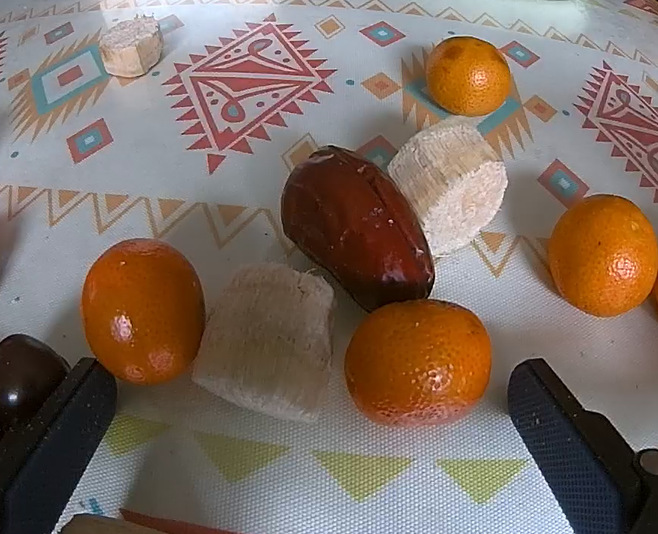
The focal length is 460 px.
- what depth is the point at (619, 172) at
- 156 millimetres
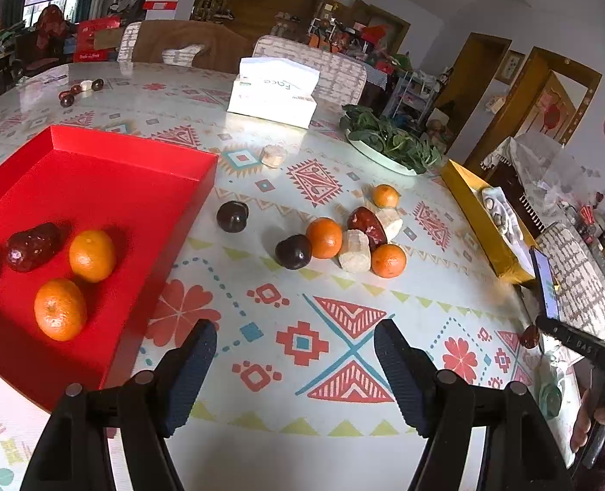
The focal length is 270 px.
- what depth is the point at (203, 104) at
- 372 millimetres
